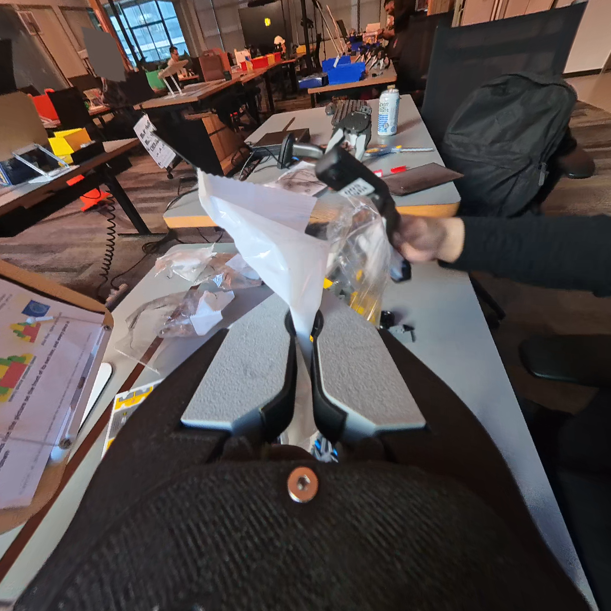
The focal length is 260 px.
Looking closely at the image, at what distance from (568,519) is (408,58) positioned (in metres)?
3.61

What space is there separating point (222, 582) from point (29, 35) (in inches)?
325.08

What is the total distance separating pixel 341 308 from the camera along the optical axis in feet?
0.35

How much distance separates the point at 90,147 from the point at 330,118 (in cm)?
146.4

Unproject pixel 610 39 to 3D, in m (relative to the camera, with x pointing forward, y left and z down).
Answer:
(3.699, -4.406, -3.841)

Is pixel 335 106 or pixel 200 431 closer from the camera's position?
pixel 200 431

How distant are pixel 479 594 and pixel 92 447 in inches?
19.66

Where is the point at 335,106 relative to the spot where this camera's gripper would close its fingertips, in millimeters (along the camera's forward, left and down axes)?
(1125, -150, -975)

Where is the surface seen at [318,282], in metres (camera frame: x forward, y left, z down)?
(0.104, -0.005, -0.009)

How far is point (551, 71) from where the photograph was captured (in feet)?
2.99

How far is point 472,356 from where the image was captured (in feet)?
1.27

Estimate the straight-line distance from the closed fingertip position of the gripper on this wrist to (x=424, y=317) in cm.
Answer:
36.3

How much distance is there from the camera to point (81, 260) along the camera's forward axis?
2.18 m

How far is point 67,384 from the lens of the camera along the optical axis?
0.35 meters

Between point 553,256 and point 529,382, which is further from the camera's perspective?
point 529,382

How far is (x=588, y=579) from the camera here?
0.764 feet

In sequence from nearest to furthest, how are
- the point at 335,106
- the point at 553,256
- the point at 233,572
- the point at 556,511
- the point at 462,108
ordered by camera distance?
the point at 233,572 < the point at 556,511 < the point at 553,256 < the point at 462,108 < the point at 335,106

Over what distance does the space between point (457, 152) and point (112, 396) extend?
115.9 cm

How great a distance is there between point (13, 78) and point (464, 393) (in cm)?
218.0

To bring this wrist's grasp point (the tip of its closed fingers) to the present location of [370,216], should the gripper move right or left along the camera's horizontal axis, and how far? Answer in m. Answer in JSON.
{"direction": "right", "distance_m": 0.038}

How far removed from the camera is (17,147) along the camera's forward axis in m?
1.31

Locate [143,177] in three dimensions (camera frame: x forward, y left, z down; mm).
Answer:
(3546, 2234, -1772)

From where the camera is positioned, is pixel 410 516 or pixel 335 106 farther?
pixel 335 106

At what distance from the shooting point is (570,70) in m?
4.02

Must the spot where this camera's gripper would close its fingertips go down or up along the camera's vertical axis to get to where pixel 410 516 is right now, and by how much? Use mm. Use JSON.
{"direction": "down", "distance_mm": 53}

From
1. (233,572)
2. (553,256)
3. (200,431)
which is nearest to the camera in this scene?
(233,572)

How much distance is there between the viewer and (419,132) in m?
0.90
